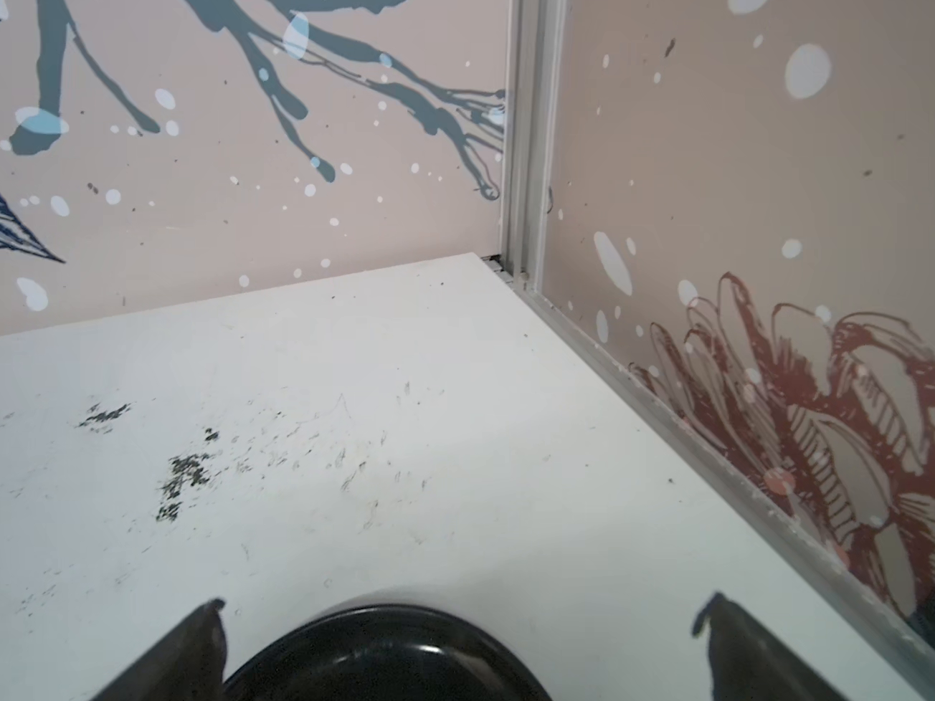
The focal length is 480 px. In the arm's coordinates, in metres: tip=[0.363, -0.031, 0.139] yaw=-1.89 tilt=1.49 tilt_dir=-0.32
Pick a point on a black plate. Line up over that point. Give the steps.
Black plate: at (392, 671)
Going straight down, the gripper lands: below the image
Error right in the image ≈ -0.028 m
Error up in the image ≈ 0.047 m
Image right, in the arm's axes = (cos(yaw), sin(yaw)) = (cos(-1.89), sin(-1.89)) = (-0.314, -0.949)
Image up, in the arm's axes = (-sin(yaw), cos(yaw)) = (0.949, -0.314)
Move = error right × image right + error up × image up = -0.028 × (-0.314, -0.949) + 0.047 × (0.949, -0.314) = (0.053, 0.012) m
New position = tip + move = (0.363, -0.031) + (0.053, 0.012) = (0.416, -0.019) m
Length of the move = √(0.053² + 0.012²) = 0.054 m
Already lined up (within 0.02 m)? 0.054 ≥ 0.02, so no
